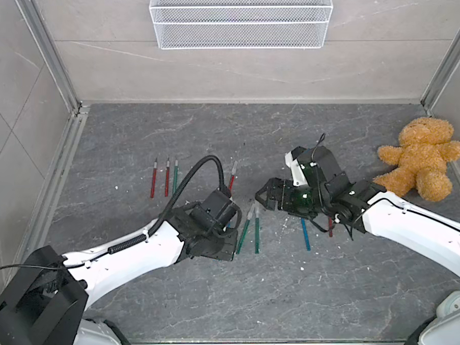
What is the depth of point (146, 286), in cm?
85.8
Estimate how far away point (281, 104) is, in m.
1.23
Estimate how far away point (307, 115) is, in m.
1.20
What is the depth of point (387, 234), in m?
0.58
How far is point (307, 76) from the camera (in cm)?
119.2
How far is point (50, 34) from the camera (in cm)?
106.9
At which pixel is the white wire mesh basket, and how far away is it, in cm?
(183, 20), 89.6 cm
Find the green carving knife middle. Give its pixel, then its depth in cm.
(242, 237), 93.5 cm
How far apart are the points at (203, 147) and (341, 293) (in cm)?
54.3
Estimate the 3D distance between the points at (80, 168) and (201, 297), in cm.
51.3
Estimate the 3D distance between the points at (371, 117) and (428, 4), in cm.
36.5
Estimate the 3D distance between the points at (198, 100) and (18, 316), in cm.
88.3
